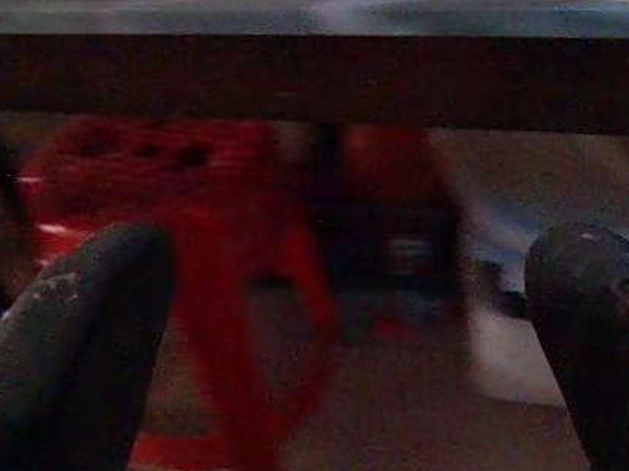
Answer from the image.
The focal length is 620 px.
### Which object lies further away from the lens, point (175, 105) or point (213, 262)?
Point (213, 262) is farther.

### Please tell me the depth of point (392, 307) as seen from the camera.
1.012 m or so.

### Measure the straight-line distance from point (293, 429) to point (213, 262).
Around 0.339 m.

### Which one is more distant from the lens: point (240, 96) or point (404, 467)?
I think point (404, 467).

### Quick one: depth of point (325, 435)?
Somewhere near 0.895 m.

### How far from point (175, 105) is point (325, 435)?
The distance is about 0.640 m.

### What's the depth of point (293, 429) in this frame?
0.825 m, roughly.

